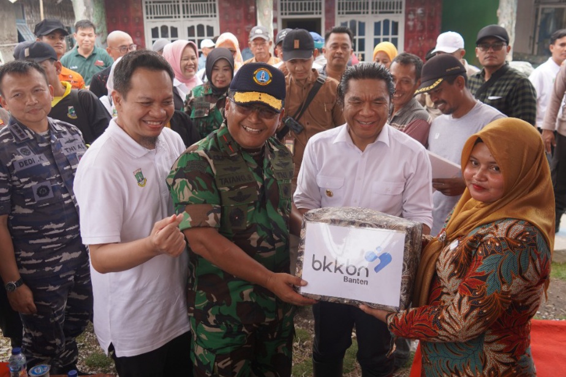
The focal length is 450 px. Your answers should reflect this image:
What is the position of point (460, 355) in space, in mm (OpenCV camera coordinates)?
(721, 680, 1831)

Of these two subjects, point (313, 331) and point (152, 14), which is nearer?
point (313, 331)

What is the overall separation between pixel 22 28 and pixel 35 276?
11.5 meters

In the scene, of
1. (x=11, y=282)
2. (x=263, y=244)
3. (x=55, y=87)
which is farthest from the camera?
(x=55, y=87)

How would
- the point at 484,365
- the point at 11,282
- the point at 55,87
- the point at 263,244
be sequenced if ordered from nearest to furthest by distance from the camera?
the point at 484,365 → the point at 263,244 → the point at 11,282 → the point at 55,87

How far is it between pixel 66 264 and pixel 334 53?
346 cm

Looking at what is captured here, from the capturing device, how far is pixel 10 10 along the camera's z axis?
1129cm

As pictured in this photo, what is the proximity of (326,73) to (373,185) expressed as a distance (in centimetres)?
298

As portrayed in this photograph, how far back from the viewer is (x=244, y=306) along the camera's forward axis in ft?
6.80

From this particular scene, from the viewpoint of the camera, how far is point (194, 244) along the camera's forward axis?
193 centimetres

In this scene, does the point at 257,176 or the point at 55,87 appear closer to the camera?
the point at 257,176

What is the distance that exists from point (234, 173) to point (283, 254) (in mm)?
480

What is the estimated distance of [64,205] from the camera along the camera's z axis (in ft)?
9.05

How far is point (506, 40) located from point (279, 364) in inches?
155

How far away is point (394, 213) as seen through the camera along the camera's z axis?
8.12ft

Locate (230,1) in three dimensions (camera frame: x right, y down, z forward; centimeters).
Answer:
(-155, -545, 1315)

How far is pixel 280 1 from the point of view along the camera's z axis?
13398 millimetres

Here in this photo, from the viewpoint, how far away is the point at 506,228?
165cm

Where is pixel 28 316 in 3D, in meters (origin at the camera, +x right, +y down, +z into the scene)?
(-1.56, 0.78, 2.76)

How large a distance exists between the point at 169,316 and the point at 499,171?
5.14 ft

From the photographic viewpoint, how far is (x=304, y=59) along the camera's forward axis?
422cm

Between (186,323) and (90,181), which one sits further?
(186,323)

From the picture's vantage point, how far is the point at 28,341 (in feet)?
9.16
